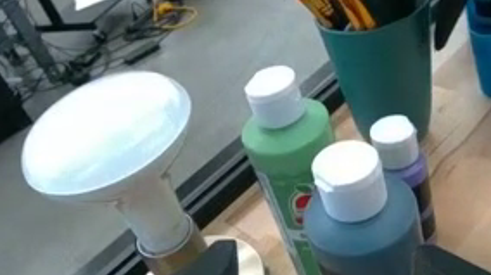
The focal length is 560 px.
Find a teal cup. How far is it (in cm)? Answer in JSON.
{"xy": [379, 45], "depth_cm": 38.8}
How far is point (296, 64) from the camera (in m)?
2.34
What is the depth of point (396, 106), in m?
0.43
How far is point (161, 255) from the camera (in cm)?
33.9
